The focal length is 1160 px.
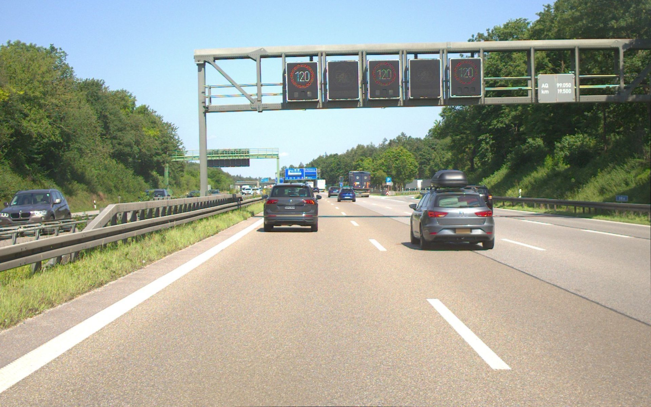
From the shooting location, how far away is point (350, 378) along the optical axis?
9.14 metres

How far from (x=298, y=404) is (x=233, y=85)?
157 ft

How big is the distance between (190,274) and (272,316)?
6.46 meters

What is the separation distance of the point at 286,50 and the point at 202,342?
44.1m

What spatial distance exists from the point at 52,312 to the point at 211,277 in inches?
214

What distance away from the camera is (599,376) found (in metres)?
9.20

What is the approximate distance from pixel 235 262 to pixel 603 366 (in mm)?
13661

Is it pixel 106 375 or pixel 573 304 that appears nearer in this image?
pixel 106 375

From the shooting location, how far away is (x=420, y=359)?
10.1m

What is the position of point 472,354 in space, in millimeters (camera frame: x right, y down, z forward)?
(1341, 1381, 10426)

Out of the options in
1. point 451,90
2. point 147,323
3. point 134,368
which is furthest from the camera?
point 451,90

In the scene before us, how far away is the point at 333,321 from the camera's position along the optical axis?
512 inches

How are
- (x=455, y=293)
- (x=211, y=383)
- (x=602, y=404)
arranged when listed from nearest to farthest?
(x=602, y=404)
(x=211, y=383)
(x=455, y=293)

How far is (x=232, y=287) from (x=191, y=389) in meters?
8.66

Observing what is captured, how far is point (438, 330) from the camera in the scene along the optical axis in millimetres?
12179

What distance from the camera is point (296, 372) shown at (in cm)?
952

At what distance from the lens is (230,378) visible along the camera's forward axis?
9.16m

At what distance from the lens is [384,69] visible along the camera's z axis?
177 feet

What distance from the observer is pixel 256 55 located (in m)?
55.4

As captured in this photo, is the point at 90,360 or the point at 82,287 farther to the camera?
the point at 82,287

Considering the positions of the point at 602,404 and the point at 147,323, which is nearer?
the point at 602,404

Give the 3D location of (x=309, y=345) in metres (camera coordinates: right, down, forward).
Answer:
(-0.13, 1.38, 11.07)

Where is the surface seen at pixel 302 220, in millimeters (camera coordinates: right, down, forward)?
(-661, 646, 36380)
